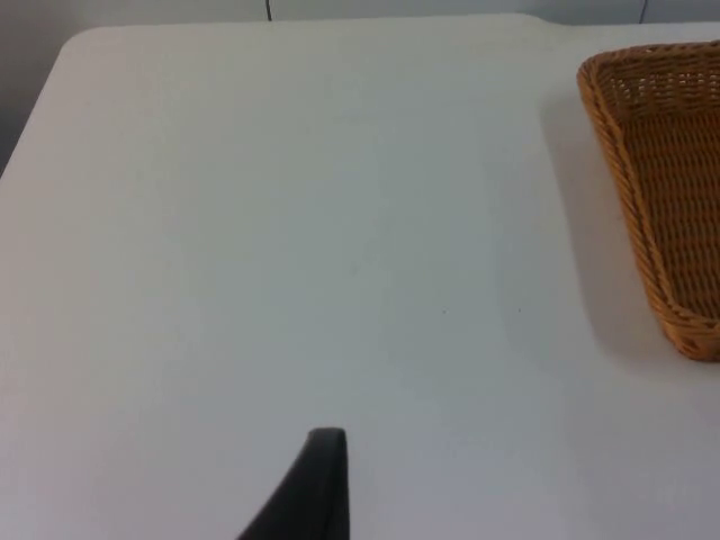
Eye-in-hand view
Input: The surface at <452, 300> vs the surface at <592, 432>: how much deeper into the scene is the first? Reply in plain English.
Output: Roughly 69mm farther from the camera.
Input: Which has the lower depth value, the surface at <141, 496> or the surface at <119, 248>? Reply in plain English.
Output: The surface at <141, 496> is in front.
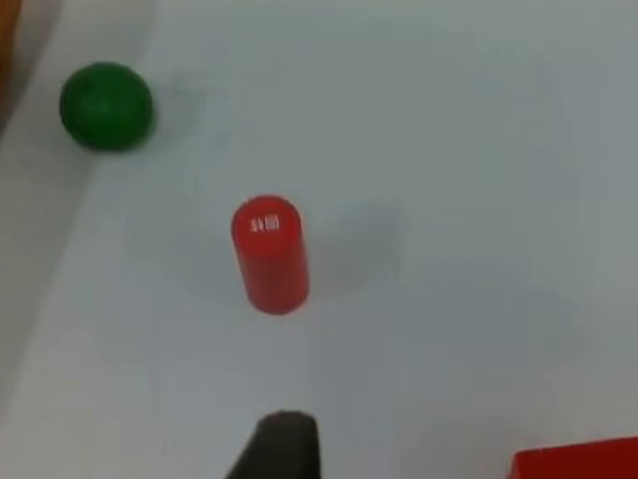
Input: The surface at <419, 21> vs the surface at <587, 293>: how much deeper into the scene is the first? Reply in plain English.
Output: Roughly 91mm farther from the camera.
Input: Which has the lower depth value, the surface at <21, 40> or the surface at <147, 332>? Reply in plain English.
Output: The surface at <147, 332> is in front.
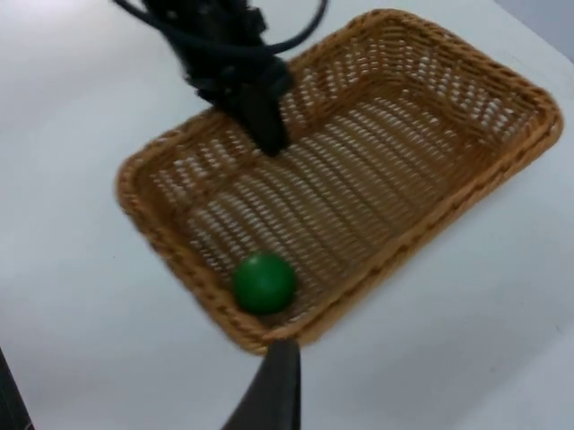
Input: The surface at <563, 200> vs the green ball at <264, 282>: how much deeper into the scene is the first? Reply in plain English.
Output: Roughly 117mm farther from the camera.
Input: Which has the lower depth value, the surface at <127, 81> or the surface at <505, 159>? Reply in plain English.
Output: The surface at <505, 159> is in front.
